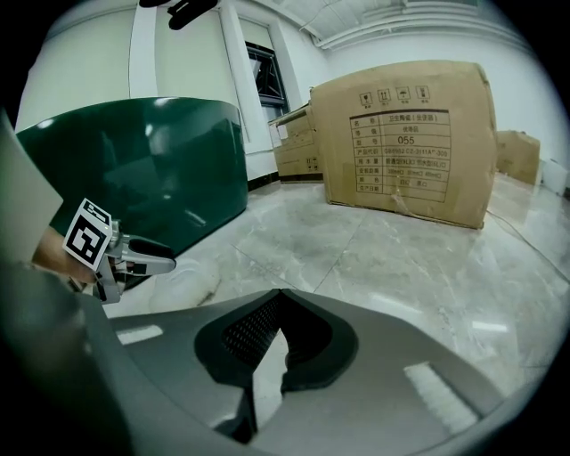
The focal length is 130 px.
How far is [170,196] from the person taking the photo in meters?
0.35

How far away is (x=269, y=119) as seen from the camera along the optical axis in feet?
5.02

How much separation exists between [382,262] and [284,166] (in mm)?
989

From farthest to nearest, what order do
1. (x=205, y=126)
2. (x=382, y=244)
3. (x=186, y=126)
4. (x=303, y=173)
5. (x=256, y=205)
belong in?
(x=303, y=173), (x=256, y=205), (x=205, y=126), (x=186, y=126), (x=382, y=244)

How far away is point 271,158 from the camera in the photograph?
4.139 ft

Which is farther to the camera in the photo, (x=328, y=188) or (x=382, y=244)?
(x=328, y=188)

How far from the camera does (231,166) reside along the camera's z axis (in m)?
0.53

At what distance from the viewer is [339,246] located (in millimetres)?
305

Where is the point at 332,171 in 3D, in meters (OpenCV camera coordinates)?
(0.172, -0.192, 0.447)

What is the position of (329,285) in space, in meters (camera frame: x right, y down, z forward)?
(0.081, 0.109, 0.222)

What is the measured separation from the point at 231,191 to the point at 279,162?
2.113 feet

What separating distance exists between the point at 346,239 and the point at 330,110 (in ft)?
1.29

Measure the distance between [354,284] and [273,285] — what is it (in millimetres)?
149

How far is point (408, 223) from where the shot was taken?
11.86 inches

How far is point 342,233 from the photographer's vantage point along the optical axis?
0.34 m

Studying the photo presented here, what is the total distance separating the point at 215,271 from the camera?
317mm

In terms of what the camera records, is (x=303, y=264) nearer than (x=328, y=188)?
Yes

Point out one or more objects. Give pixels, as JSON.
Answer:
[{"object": "tub", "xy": [150, 169]}]
